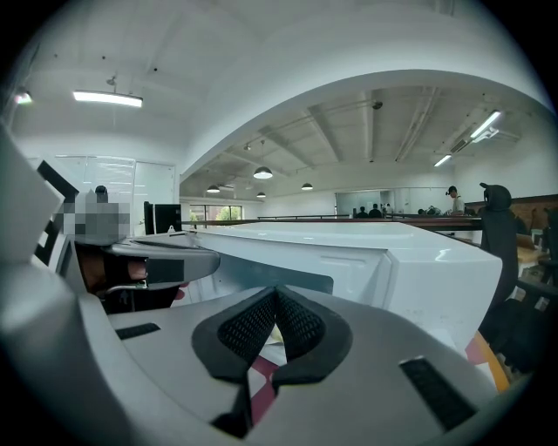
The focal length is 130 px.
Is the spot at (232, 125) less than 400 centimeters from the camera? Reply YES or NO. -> YES
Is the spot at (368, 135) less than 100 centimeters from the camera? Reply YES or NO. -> NO
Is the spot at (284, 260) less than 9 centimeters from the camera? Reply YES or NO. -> NO
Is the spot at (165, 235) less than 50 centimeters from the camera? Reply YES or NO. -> YES
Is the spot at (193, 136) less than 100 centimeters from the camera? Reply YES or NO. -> NO
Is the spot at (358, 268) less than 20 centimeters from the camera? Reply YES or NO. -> YES
